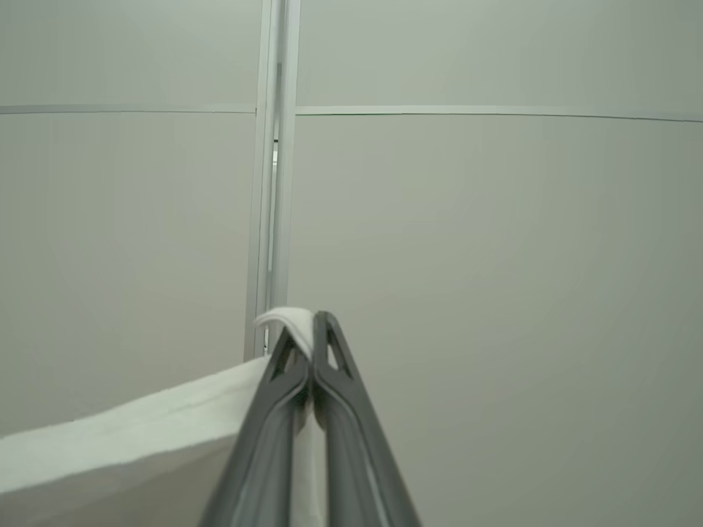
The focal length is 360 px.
> Along the viewing direction, how far away is the point at <531, 387>?
About 63.8 centimetres
> So is the point at <67, 218> further from the camera than 140 centimetres, would you say?
No
> What's the camera's distance to the point at <211, 293>?
About 63.8 centimetres
> If I drew a straight line from the point at <211, 293> to the point at <531, 387>, how long would it be?
About 58.3 centimetres
> In this picture, how far from the camera is the point at <54, 411>?
About 58.3 centimetres
> Tell me the distance from the viewpoint to the point at <351, 212>.
About 68.2 centimetres
